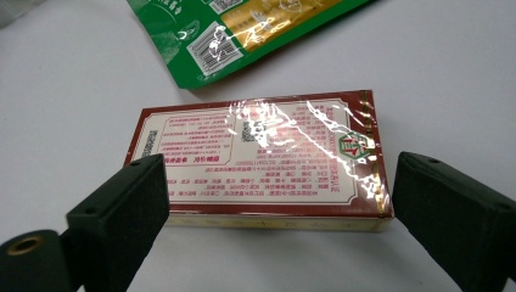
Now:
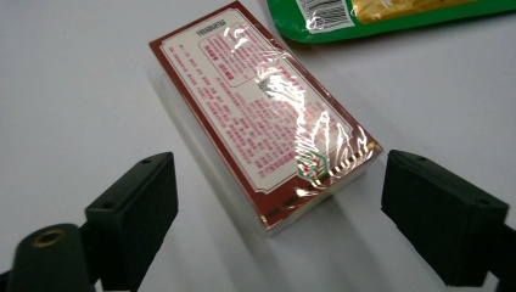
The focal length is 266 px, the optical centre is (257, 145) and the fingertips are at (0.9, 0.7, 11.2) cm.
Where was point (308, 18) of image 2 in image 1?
[201, 63]
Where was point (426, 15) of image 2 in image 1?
[304, 25]
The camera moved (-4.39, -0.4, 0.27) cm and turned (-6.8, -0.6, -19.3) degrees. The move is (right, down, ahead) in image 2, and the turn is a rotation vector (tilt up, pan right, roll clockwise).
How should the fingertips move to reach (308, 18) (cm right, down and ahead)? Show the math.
In image 1: (201, 63)
Lens distortion: small
With the camera's turn undone = (201, 63) rotated by (6.8, 0.6, 19.3) degrees = (238, 13)
Shift in x = 238 - 308 = -70 px
Pixels from centre = 238 - 257 = -19 px
Depth = (focal length × move right - pixels from centre × move ahead) / shift = (266 × (-4.39) - (-19) × 0.27) / (-70) = (-1167.74 - (-5.13)) / (-70) = -1162.61 / (-70) = 16.6 cm
Right of the camera = (x - centre x) × depth / focal length = (308 - 257) × 16.6 / 266 = 3.2 cm
Down from the camera = (y - centre y) × depth / focal length = (18 - 145) × 16.6 / 266 = -7.9 cm
Offset = (right, down, depth) - fingertips = (3.2, -7.9, 16.6) - (0.9, 0.7, 11.2) = (2.3, -8.6, 5.4) cm
Between the fingers? no
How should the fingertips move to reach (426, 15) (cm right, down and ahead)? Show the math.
In image 1: (304, 25)
Lens distortion: small
With the camera's turn undone = (304, 25) rotated by (6.8, 0.6, 19.3) degrees = (355, 10)
Shift in x = 355 - 426 = -71 px
Pixels from centre = 355 - 257 = 98 px
Depth = (focal length × move right - pixels from centre × move ahead) / shift = (266 × (-4.39) - 98 × 0.27) / (-71) = (-1167.74 - 26.46) / (-71) = -1194.2 / (-71) = 16.8 cm
Right of the camera ≈ 10.8 cm
Down from the camera ≈ -8.4 cm
Offset = (right, down, depth) - fingertips = (10.8, -8.4, 16.8) - (0.9, 0.7, 11.2) = (9.9, -9.1, 5.6) cm
Between the fingers? no
